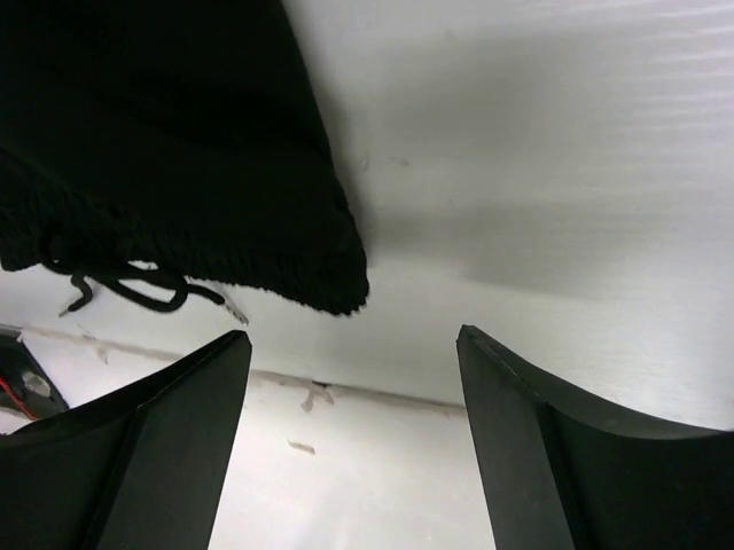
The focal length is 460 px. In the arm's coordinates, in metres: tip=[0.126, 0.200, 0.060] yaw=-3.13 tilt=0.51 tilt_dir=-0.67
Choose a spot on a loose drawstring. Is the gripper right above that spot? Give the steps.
Loose drawstring: at (126, 287)
Going straight down, the gripper lands at: (398, 274)
Gap right in the picture ~ -0.151 m
Gap up in the picture ~ -0.036 m
Picture right, in the arm's axes = (cos(yaw), sin(yaw)) = (cos(-3.13), sin(-3.13)) = (-1.000, -0.012)
Picture up, in the arm's axes = (-sin(yaw), cos(yaw)) = (0.012, -1.000)
Move = gap right * picture right + gap up * picture up = -0.151 * (-1.000, -0.012) + (-0.036) * (0.012, -1.000) = (0.151, 0.038) m
New position = tip + move = (0.126, 0.200) + (0.151, 0.038) = (0.277, 0.238) m
Length of the move = sqrt(0.151**2 + 0.038**2) = 0.156 m
Lined up (within 0.02 m)? 0.156 >= 0.02, so no
